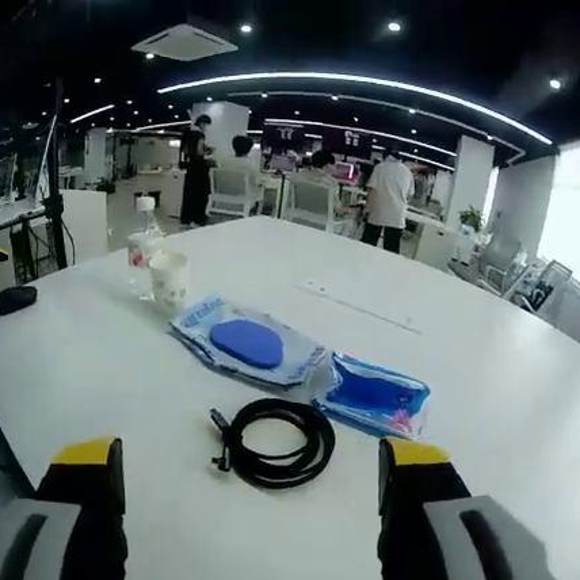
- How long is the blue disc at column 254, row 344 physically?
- 0.108 metres or so.
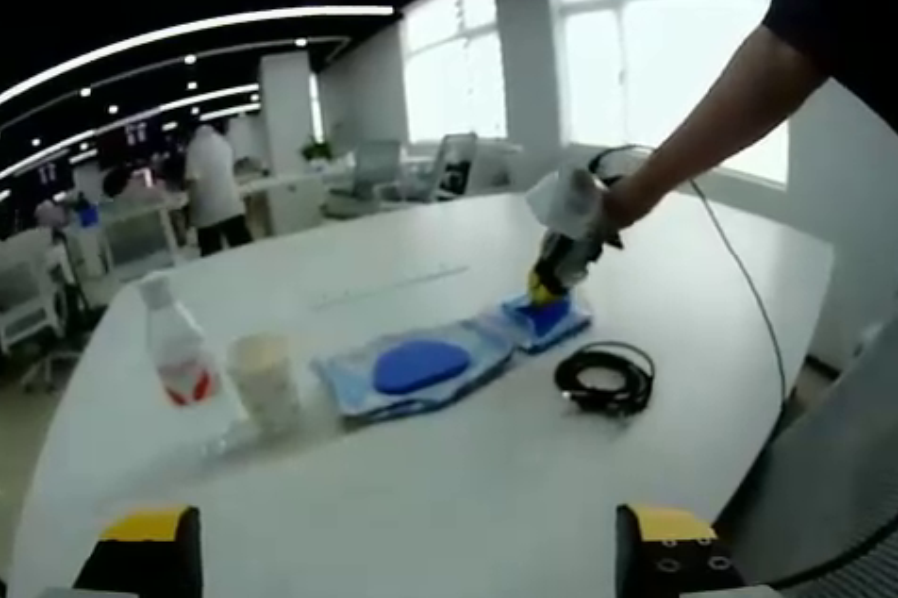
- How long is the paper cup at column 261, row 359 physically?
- 0.095 metres or so.
